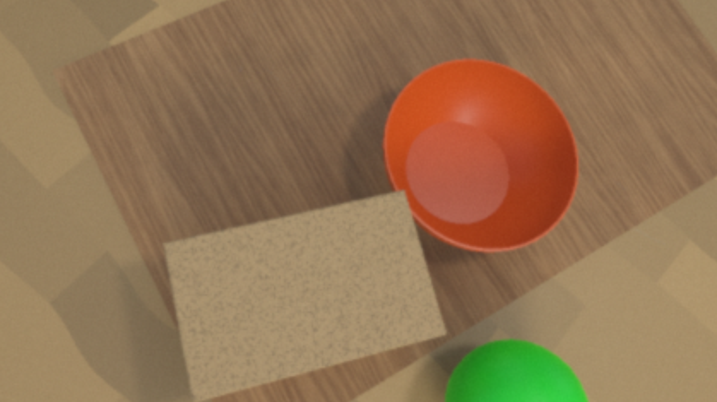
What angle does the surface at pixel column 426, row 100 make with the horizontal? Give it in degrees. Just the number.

57

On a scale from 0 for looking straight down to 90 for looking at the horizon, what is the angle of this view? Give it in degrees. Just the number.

18

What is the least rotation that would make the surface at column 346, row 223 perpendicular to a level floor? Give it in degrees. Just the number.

90

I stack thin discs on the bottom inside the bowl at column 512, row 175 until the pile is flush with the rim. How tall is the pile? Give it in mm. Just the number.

41

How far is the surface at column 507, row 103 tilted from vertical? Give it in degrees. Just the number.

31

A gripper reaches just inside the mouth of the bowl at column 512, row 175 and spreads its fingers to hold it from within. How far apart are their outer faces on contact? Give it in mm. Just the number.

111

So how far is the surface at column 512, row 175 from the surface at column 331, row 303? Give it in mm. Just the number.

164

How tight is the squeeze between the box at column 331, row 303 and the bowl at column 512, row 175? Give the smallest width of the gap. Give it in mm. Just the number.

4

